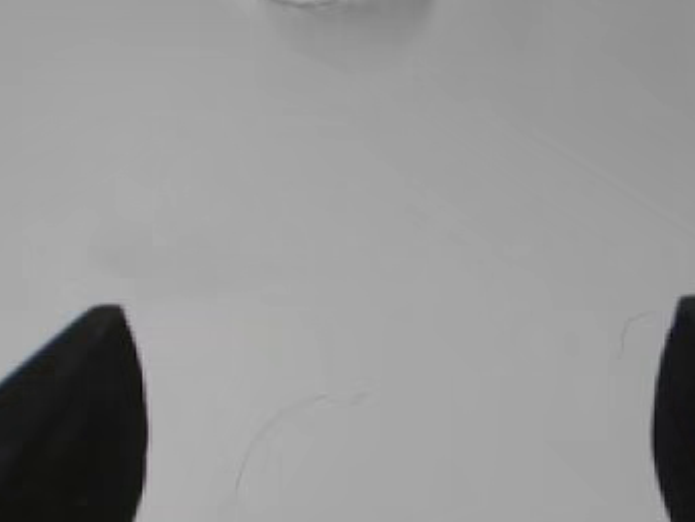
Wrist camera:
**What's the distance from my viewpoint to point (460, 307), in centimeters? Number only.**
36.2

**Can you tell how far point (360, 88) is from the camera, in centimeters? Number only.**
40.9

**which one is more distant point (464, 39) or point (504, 464)**
point (464, 39)

**Which is at a greater distance from the camera, point (39, 449) or point (283, 258)?**
point (283, 258)

**Point (179, 139): more than 20 cm from the lens or not?**
Yes

**How distant is point (283, 258) from point (464, 39), in centimeters? Number only.**
13.0

